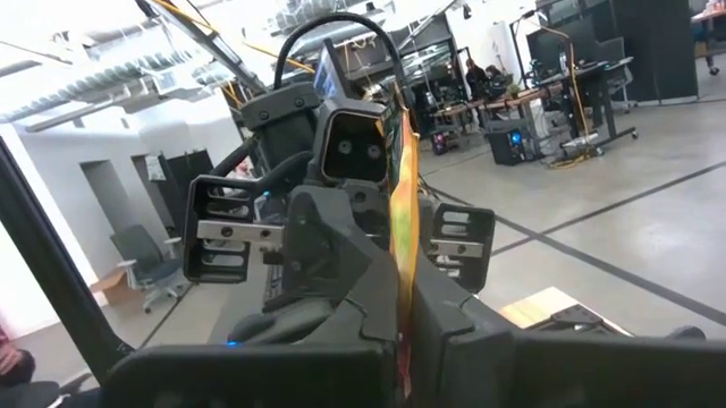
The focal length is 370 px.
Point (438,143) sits 6.6 m from the camera.
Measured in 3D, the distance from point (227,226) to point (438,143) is 6.6 m.
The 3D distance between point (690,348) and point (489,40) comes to 6.5 m.
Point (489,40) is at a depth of 5.7 m.
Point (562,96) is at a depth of 4.5 m.
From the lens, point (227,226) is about 0.2 m away.
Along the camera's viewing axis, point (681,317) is 1.7 m out.
